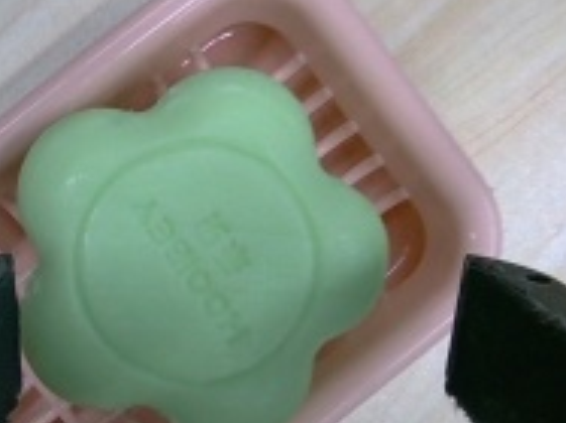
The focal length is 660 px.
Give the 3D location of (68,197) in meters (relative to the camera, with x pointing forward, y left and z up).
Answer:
(0.100, 0.034, 0.002)

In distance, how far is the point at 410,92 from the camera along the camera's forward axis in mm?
136

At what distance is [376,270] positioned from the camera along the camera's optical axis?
0.367ft

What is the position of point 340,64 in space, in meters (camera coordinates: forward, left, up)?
(0.136, -0.011, 0.029)

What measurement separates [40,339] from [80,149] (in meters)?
0.032

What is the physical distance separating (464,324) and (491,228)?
41mm

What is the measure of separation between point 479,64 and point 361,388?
0.279ft

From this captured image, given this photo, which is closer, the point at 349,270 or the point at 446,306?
the point at 349,270

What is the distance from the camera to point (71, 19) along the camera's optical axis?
149 millimetres

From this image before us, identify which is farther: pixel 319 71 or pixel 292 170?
pixel 319 71

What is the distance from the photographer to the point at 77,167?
0.101m

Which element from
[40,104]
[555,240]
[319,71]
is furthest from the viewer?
[555,240]

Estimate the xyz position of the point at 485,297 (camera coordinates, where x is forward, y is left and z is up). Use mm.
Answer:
(94, -27, -12)

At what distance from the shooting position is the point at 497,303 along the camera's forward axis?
9.2 cm

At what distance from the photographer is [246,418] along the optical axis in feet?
0.348

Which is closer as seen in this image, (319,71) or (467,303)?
(467,303)

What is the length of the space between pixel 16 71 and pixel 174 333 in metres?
0.082

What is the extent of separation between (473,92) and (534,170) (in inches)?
0.95

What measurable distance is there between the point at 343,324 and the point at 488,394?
26 millimetres

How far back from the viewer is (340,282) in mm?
108

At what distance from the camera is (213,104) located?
0.107m

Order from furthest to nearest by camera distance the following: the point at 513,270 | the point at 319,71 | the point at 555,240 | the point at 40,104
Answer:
the point at 555,240
the point at 319,71
the point at 40,104
the point at 513,270

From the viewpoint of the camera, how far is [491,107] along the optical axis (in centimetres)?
16.8
